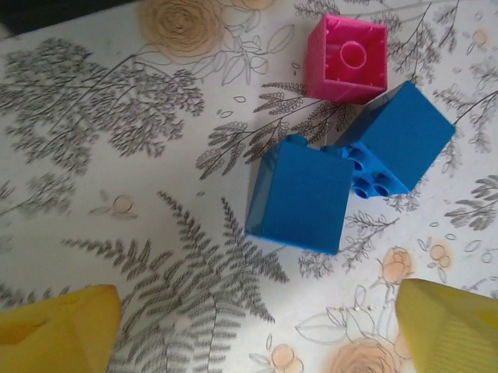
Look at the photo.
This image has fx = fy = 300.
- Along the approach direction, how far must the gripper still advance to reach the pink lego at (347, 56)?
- 8 cm
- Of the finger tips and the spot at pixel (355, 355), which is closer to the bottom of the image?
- the spot at pixel (355, 355)
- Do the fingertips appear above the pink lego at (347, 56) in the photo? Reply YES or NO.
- NO
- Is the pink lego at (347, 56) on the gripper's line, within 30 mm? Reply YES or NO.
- NO
